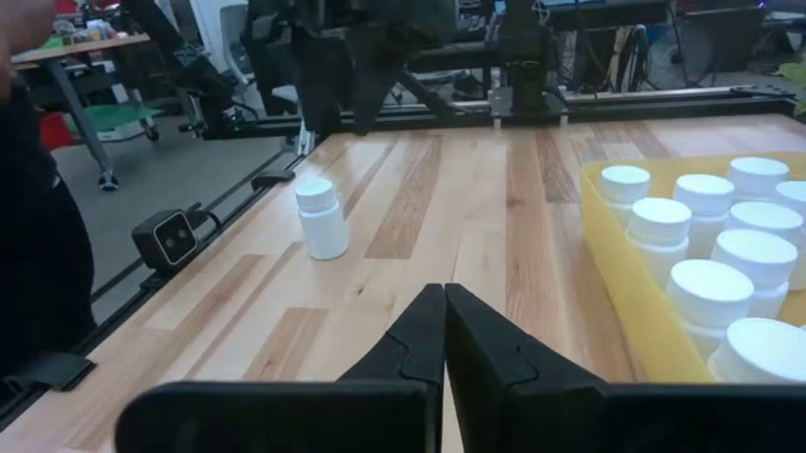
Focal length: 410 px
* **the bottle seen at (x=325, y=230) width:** 4 centimeters.
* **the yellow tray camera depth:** 22 centimeters.
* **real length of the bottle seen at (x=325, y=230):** 8 centimeters.
